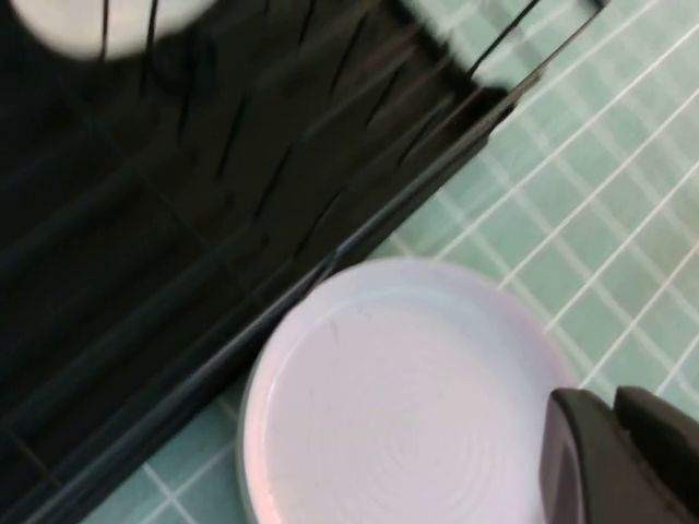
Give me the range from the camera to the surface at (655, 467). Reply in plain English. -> The photo places the surface at (655, 467) at a depth of 96mm.
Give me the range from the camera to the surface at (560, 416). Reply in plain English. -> The photo places the surface at (560, 416) at a depth of 107mm.
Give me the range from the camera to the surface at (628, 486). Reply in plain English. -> The photo places the surface at (628, 486) at a depth of 83mm.
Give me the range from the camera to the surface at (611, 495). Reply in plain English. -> The photo places the surface at (611, 495) at a depth of 81mm.
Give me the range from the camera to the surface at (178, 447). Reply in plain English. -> The photo places the surface at (178, 447) at a depth of 360mm.
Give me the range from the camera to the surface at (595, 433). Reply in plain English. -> The photo places the surface at (595, 433) at a depth of 95mm.
